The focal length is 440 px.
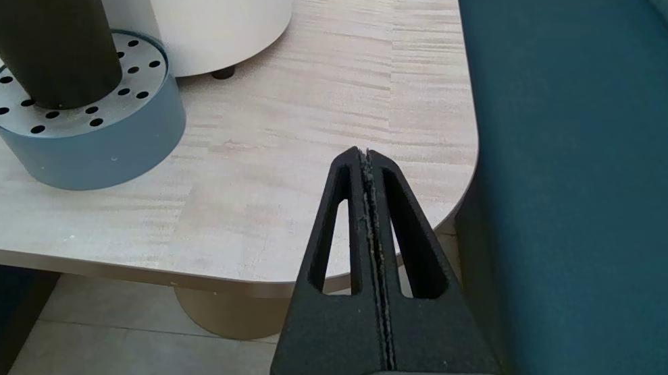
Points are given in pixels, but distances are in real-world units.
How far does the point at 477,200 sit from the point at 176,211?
0.579 m

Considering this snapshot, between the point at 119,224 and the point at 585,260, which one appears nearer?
the point at 119,224

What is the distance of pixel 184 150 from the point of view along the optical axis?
32.0 centimetres

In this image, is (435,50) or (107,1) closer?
(107,1)

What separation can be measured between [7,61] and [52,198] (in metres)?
0.091

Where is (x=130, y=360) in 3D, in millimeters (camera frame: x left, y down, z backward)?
(458, 390, -962)

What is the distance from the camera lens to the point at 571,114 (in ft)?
2.682

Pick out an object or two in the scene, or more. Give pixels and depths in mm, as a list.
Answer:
- cup (44,20): 228 mm
- tray (90,140): 263 mm

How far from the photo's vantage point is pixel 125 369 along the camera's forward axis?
37.38 inches

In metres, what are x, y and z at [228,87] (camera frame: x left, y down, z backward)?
(0.090, -0.086, -0.367)

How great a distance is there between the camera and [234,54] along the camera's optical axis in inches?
13.98

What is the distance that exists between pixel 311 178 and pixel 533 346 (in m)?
0.418

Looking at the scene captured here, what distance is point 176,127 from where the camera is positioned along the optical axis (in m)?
0.317

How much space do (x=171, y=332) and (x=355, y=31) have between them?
2.809ft

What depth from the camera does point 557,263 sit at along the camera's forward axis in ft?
2.028

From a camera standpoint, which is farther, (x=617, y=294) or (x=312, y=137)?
(x=617, y=294)

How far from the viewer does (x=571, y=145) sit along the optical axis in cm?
76.6

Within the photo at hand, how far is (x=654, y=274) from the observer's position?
609 millimetres
